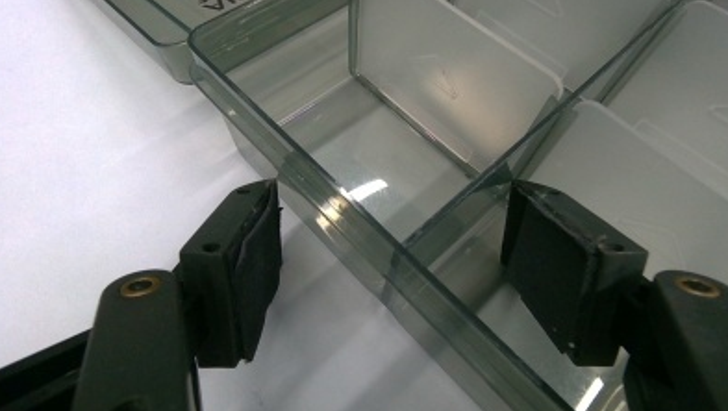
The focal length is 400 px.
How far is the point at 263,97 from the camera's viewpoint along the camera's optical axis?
13.1cm

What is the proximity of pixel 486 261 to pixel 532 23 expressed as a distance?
79 millimetres

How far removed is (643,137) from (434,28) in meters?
0.051

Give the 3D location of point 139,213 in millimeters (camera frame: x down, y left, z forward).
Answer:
(2, 62, 111)

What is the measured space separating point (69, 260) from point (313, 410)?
7.4 cm

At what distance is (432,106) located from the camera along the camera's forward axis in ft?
0.374

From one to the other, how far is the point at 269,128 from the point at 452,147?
0.204 ft

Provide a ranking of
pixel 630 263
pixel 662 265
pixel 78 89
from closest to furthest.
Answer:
1. pixel 630 263
2. pixel 662 265
3. pixel 78 89

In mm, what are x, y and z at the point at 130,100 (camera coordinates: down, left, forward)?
(-34, 75, 130)

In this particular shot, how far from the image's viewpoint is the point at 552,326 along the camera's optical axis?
2.83 inches

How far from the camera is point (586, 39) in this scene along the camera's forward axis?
118 millimetres

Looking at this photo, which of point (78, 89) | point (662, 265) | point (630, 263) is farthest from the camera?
point (78, 89)

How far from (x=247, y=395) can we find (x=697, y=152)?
0.138 m

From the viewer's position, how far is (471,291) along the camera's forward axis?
0.103 metres

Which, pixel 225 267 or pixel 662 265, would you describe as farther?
pixel 662 265

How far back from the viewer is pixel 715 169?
0.371 ft

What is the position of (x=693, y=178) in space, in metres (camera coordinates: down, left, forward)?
(-0.005, -0.058, 0.070)

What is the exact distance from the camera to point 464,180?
119 mm

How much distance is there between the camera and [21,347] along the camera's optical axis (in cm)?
9.4

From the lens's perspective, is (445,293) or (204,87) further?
(204,87)

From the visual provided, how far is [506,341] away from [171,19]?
0.131 m

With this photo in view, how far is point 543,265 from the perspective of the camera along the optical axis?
7.3 cm

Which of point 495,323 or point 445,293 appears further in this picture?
point 495,323
